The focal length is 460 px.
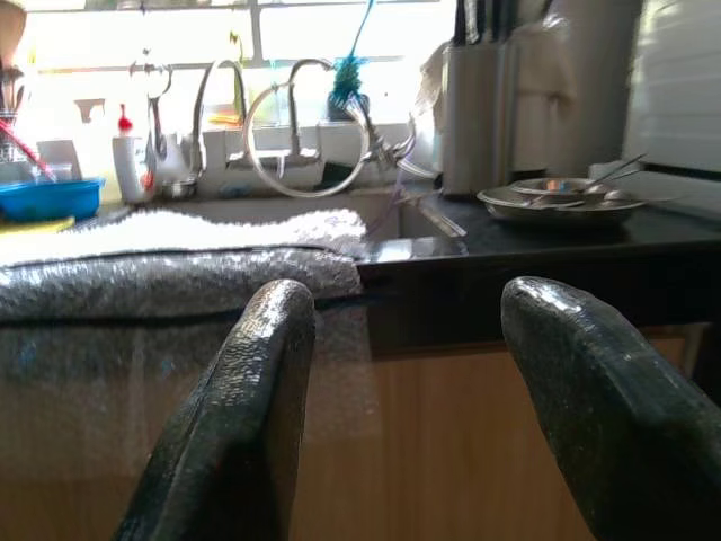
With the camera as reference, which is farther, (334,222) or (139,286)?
(334,222)

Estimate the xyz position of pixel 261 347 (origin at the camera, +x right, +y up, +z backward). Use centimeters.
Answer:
(-1.5, -1.3, -6.9)

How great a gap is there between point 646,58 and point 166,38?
0.90 metres

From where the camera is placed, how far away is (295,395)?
76 mm

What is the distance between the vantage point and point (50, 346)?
1.381 ft

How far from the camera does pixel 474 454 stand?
0.54 m

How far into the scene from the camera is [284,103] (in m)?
0.91

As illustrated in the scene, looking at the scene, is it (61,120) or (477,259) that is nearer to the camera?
(477,259)

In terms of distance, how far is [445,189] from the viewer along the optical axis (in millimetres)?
755

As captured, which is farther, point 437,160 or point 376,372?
point 437,160

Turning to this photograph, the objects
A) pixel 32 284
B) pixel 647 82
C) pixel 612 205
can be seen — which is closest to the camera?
pixel 32 284

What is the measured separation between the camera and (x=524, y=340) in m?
0.09

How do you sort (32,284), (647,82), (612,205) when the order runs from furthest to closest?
1. (647,82)
2. (612,205)
3. (32,284)

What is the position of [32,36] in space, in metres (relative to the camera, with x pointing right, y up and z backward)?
(-0.614, 0.420, -0.843)

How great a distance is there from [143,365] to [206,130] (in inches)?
24.64

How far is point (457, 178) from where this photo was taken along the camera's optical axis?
73.3 cm

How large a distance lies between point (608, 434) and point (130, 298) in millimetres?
434

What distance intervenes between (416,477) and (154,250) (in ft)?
1.32

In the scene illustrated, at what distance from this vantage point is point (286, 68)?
924 millimetres

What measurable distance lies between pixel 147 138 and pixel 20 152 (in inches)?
8.75

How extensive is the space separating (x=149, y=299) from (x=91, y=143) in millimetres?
625

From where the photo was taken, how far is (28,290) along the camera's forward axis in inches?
16.36

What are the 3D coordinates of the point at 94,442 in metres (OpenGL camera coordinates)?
(-0.255, -0.175, -0.428)
